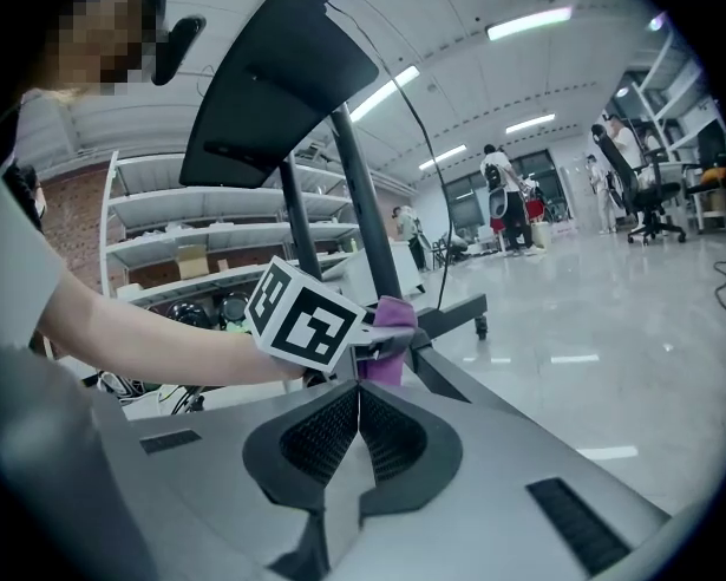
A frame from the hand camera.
What's the distance to the cloth at (x=396, y=312) from the camera position (centimetres)? Round it. Digits only. Answer: 24
Distance of the spot at (x=420, y=301) relative to the cloth at (x=396, y=312) (centimetres)? Round it. Digits only. Answer: 97
Which is farther from the spot the photo was taken from, the spot at (x=476, y=308) or the spot at (x=401, y=183)? Answer: spot at (x=401, y=183)
How far is the spot at (x=420, y=301) from where the picture was taken (centimetres)? Round it. Digits only. Answer: 115
which is nearer, the spot at (x=509, y=206) or the spot at (x=456, y=220) Answer: spot at (x=509, y=206)
Please tell me the depth of the spot at (x=450, y=379) as seen from the camera. Give it in centimetres. Round it. Digits only. Answer: 18
